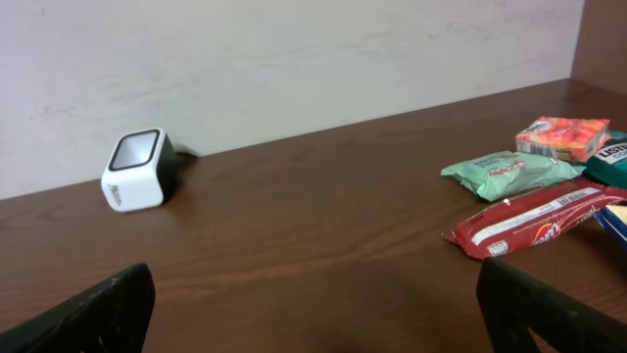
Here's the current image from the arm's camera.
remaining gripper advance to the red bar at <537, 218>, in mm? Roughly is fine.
184 millimeters

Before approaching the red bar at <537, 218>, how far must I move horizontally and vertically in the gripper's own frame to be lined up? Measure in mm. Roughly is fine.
Right 213 millimeters / down 89 millimeters

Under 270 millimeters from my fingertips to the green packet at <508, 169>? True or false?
False

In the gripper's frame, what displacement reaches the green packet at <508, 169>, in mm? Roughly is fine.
Right 219 millimeters / down 68 millimeters / forward 252 millimeters

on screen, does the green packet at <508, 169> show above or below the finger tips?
Above

